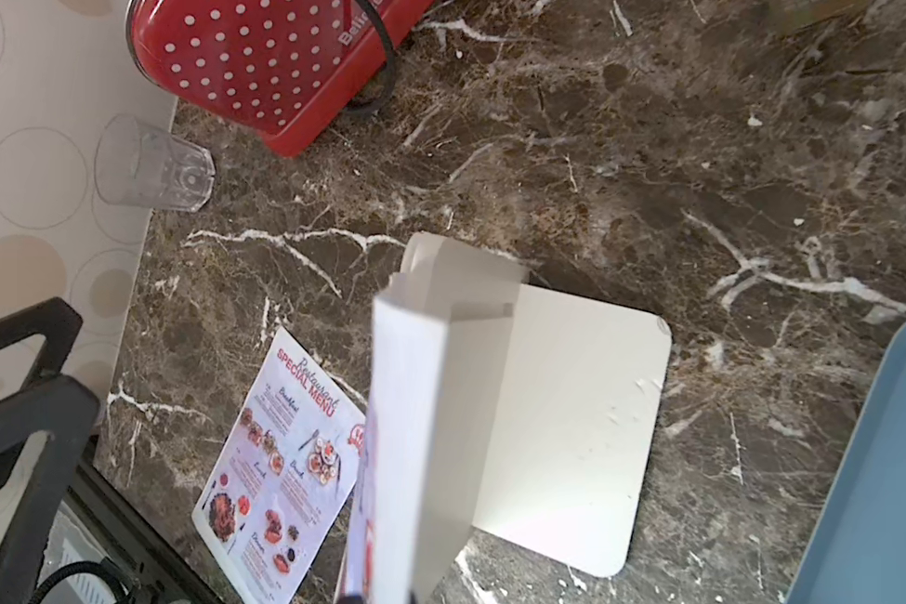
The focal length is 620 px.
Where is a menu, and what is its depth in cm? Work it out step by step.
Location: (294, 449)
Edge pixels: (232, 584), (330, 378)
Apparent span = sqrt((330 - 232)^2 + (584 - 378)^2) = 228 px
Actual span ≈ 20.6 cm
Distance = focal length * actual span / apparent span = 620 * 20.6 / 228 = 56.0 cm
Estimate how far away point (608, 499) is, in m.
0.36
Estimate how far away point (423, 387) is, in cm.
7.1
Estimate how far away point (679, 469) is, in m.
0.35
